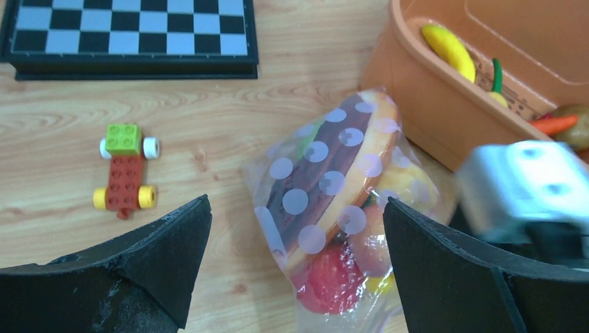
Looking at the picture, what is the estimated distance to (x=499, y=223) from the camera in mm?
125

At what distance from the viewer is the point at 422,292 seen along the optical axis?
0.339ft

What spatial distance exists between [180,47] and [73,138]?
0.180 metres

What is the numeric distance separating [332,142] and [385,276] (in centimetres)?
14.0

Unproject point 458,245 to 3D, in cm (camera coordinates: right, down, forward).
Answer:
(4.8, 2.3, 9.0)

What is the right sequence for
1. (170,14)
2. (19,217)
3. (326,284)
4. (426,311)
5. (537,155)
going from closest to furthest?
(426,311)
(537,155)
(326,284)
(19,217)
(170,14)

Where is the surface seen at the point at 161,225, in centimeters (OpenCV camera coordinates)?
(-4.8, 1.9, 10.3)

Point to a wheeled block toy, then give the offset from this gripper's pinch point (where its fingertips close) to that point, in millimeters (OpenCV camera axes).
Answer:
(124,170), offset (-203, -16, 198)

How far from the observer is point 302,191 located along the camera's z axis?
11.60 inches

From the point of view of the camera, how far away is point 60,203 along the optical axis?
1.152 ft

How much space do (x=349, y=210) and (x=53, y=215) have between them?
0.340 metres

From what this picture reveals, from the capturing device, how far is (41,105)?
38.4 centimetres

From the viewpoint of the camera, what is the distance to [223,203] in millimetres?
384

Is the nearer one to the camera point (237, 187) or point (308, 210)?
point (308, 210)

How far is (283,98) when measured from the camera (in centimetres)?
45.0

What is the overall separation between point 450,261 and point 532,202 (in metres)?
0.059

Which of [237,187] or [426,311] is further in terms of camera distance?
[237,187]

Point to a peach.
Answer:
[369, 244]

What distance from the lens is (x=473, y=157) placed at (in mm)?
144

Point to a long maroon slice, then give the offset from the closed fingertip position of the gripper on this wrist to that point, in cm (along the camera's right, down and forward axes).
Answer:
(331, 166), offset (3.3, -2.0, 14.8)
